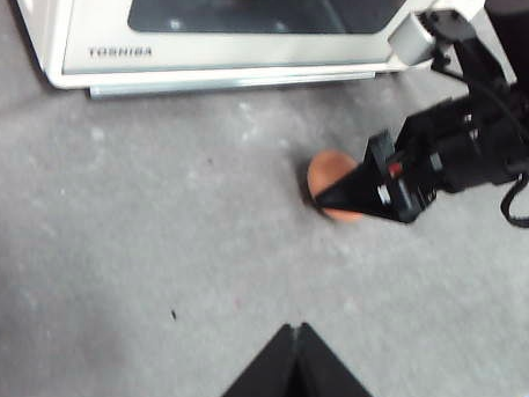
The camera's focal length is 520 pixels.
With the picture turned half a revolution, where would the gripper lie relative to the cream TOSHIBA toaster oven located at (130, 13), right or left?
Answer:
left
Turn this photo 90° to the right: does the cream TOSHIBA toaster oven located at (130, 13) end up below or above the egg located at (330, 164)?
Answer:
above
